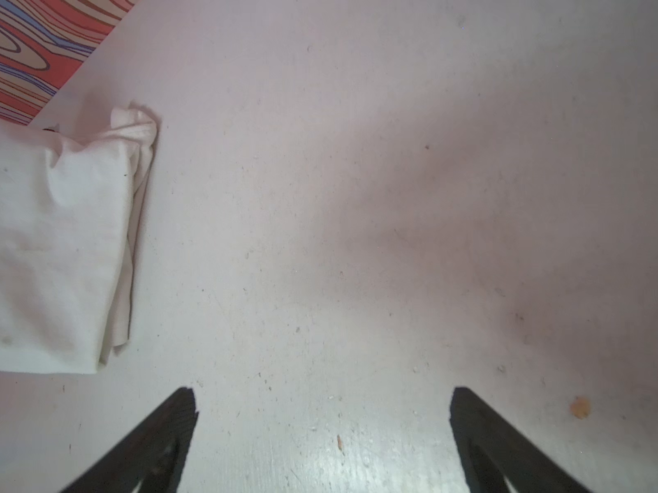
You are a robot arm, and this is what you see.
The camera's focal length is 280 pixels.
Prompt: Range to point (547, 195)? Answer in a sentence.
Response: From the lens, point (547, 195) is about 11.8 cm away.

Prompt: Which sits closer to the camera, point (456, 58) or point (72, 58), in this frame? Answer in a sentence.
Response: Looking at point (456, 58) and point (72, 58), what sits nearer the lens is point (456, 58).

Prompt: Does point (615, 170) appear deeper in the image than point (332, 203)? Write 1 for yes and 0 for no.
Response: 0

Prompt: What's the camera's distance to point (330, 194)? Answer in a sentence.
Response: Point (330, 194) has a depth from the camera of 16.9 cm.

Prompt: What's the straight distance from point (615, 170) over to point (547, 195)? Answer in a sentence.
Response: Point (547, 195) lies at a distance from point (615, 170) of about 2.2 cm.

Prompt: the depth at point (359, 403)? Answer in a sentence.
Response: Point (359, 403) has a depth from the camera of 15.0 cm.

